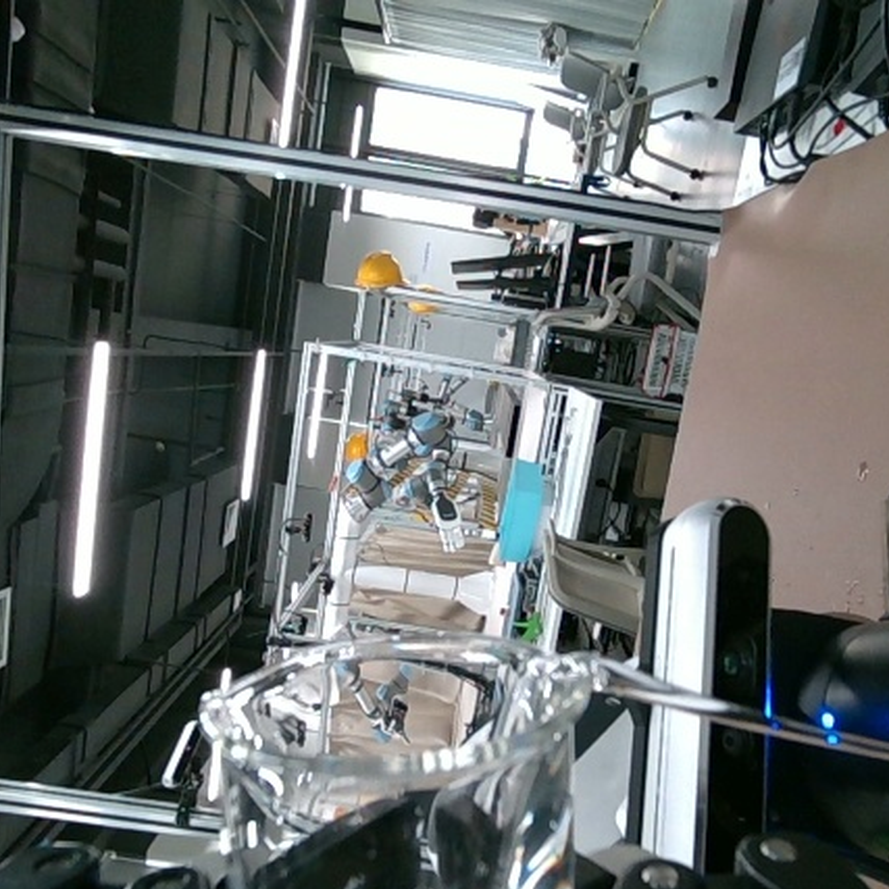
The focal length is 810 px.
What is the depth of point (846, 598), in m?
0.714
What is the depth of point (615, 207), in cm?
127.3
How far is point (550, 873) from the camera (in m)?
0.106
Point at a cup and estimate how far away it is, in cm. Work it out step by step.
Location: (396, 769)
Edges: (225, 817), (571, 817)
Size in pixels = 571 - 225 = 346 px
True size: about 4.5 cm
Distance = focal length * true size / size in pixels = 810 * 4.5 / 346 = 10.5 cm
